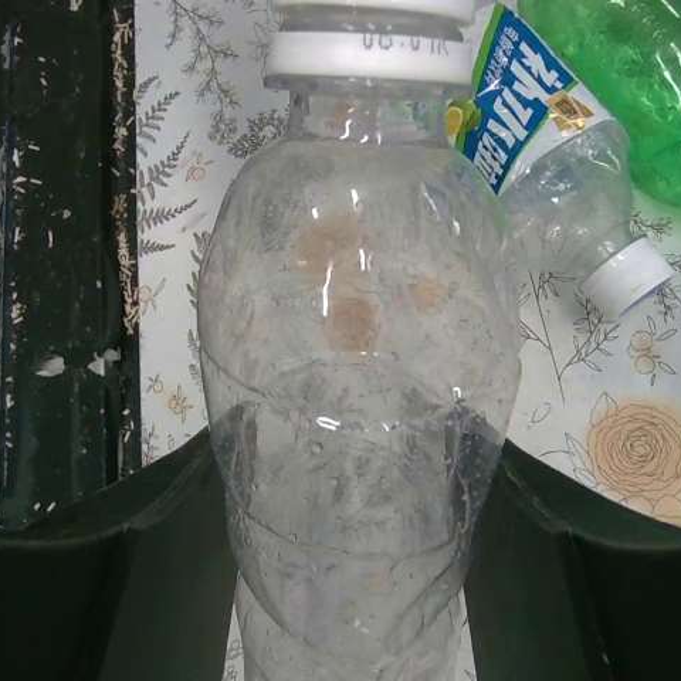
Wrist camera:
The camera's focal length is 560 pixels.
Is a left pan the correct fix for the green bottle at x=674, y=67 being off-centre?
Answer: no
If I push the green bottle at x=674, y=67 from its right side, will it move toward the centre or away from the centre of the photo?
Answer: toward the centre
